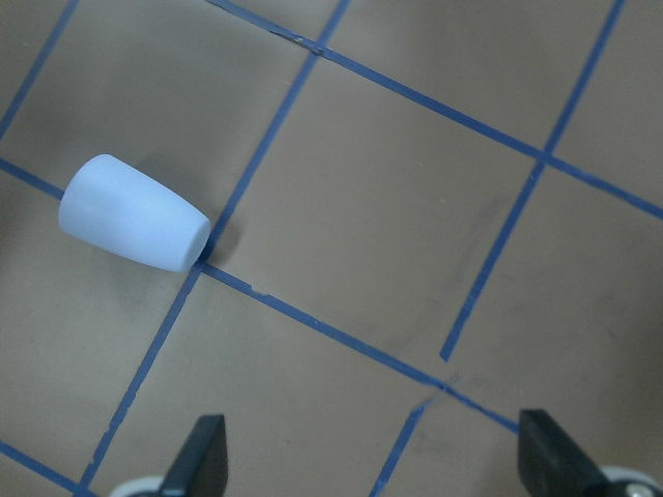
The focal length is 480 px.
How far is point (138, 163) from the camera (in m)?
0.474
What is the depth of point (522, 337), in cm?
45.4
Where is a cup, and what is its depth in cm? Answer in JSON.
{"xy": [114, 207], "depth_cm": 40.9}
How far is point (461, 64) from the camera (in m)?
0.465
